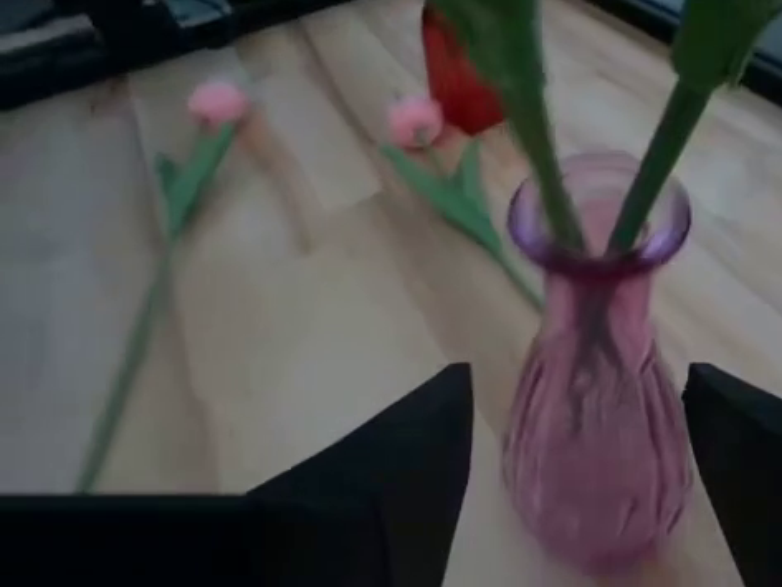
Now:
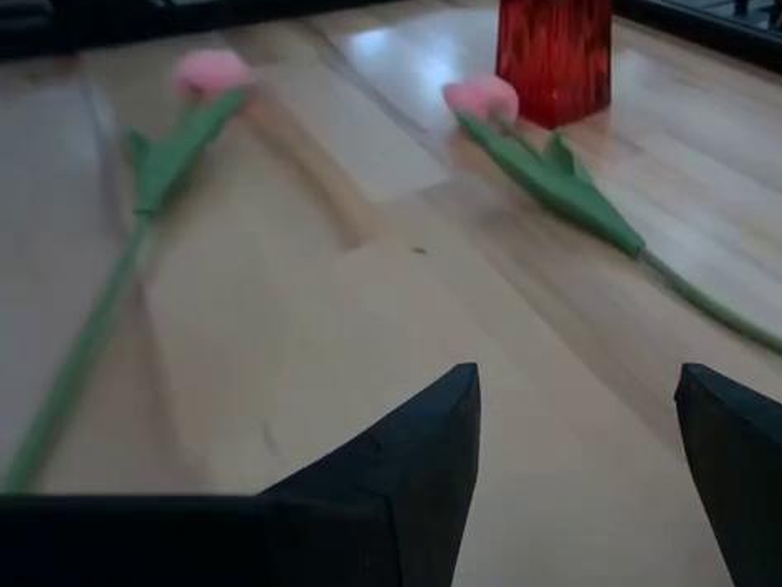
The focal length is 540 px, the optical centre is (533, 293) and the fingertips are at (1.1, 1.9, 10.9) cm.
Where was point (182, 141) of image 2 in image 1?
[196, 168]
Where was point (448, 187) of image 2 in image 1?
[380, 198]
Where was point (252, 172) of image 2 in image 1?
[243, 185]
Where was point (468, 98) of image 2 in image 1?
[397, 123]
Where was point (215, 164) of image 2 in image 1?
[218, 180]
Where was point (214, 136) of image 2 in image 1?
[218, 162]
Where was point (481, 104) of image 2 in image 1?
[407, 127]
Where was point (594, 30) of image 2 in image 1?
[501, 60]
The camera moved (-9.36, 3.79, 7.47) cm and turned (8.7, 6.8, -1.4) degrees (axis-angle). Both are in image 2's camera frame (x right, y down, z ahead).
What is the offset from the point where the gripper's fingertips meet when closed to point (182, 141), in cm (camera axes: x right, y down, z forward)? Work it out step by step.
Match in image 1: (196, 168)
Lens distortion: small
Without the rotation = (196, 168) rotated by (-8.7, -6.8, 1.4) degrees = (112, 236)
Parallax in y = 236 − 141 = 95 px
Pixels from centre = 236 − 293 = -57 px
Depth = (focal length × move down − pixels from centre × move ahead) ÷ parallax = (540 × 3.79 − (-57) × 7.47) ÷ 95 = (2046.6 − (-425.79)) ÷ 95 = 2472.39 ÷ 95 = 26.0 cm
Right of the camera ≈ -17.1 cm
Down from the camera ≈ -7.4 cm
From the fingertips = (right, down, depth) − fingertips = (-17.1, -7.4, 26.0) − (1.1, 1.9, 10.9) = (-18.2, -9.3, 15.1) cm
If I closed now, would that point be between the fingertips? no
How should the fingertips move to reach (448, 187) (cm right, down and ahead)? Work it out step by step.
Match in image 1: (380, 198)
Lens distortion: small
Without the rotation = (380, 198) rotated by (-8.7, -6.8, 1.4) degrees = (312, 274)
Parallax in x = 312 − 448 = -136 px
Pixels from centre = 312 − 533 = -221 px
Depth = (focal length × move right − pixels from centre × move ahead) ÷ parallax = (540 × (-9.36) − (-221) × 7.47) ÷ (-136) = (-5054.4 − (-1650.87)) ÷ (-136) = -3403.53 ÷ (-136) = 25.0 cm
Right of the camera = (x − centre x) × depth ÷ focal length = (448 − 533) × 25.0 ÷ 540 = -3.9 cm
Down from the camera = (y − centre y) × depth ÷ focal length = (187 − 293) × 25.0 ÷ 540 = -4.9 cm
From the fingertips = (right, down, depth) − fingertips = (-3.9, -4.9, 25.0) − (1.1, 1.9, 10.9) = (-5.0, -6.8, 14.1) cm
If I closed now, would that point be between the fingertips? no
